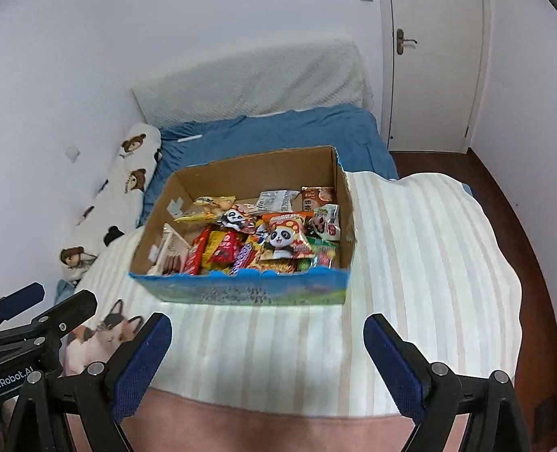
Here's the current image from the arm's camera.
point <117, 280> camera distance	499 millimeters
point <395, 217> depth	450 millimeters
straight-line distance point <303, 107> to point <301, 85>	163 millimeters
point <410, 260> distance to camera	393 millimeters
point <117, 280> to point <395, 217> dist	628 millimeters
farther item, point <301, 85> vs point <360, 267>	point <301, 85>
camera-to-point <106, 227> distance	1028 millimeters
